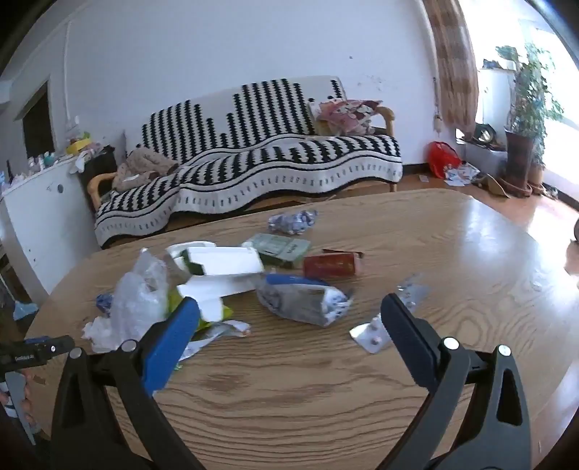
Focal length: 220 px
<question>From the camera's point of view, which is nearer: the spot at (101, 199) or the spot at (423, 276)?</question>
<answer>The spot at (423, 276).</answer>
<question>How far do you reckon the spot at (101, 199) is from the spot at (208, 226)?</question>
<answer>99.4 cm.</answer>
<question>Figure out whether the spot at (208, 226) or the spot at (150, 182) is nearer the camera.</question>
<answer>The spot at (208, 226).</answer>
